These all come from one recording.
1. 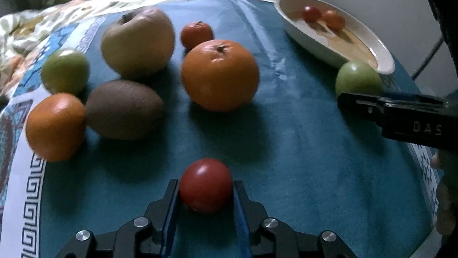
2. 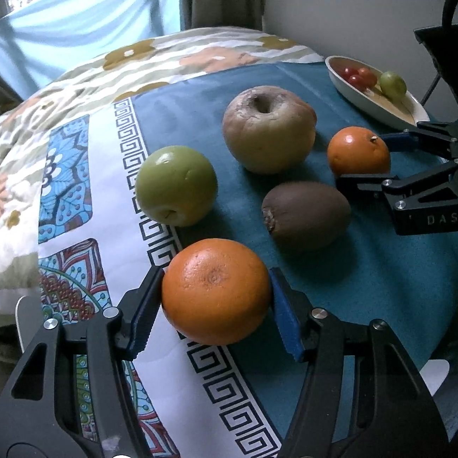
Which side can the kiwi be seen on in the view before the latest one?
left
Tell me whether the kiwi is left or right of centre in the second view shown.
right
